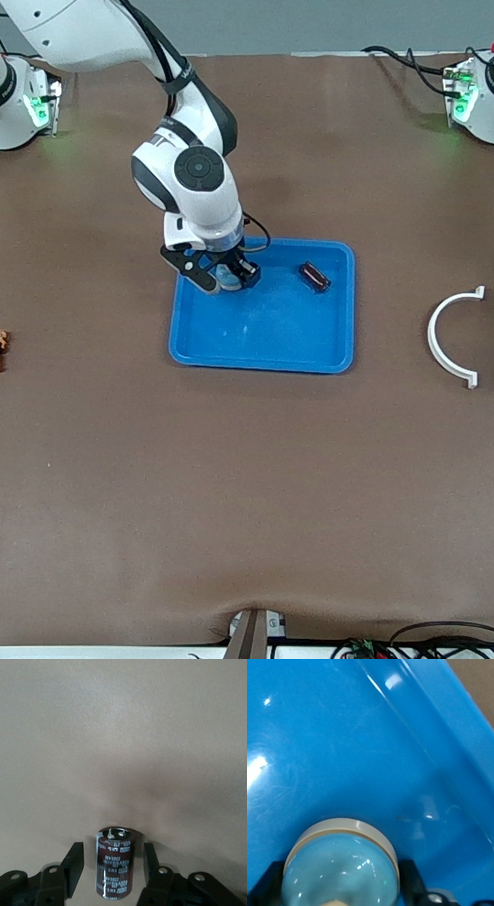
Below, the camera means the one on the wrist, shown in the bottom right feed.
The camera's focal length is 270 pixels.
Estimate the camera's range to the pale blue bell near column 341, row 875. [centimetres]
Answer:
about 11.1 cm
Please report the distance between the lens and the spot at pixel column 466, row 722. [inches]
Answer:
about 4.3 in
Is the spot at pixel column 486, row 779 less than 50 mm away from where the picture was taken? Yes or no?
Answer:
no
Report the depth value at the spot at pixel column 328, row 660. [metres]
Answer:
about 0.128 m
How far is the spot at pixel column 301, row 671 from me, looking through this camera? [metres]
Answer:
about 0.130 m
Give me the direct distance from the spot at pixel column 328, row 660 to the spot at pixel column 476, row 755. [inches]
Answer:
about 3.3 in
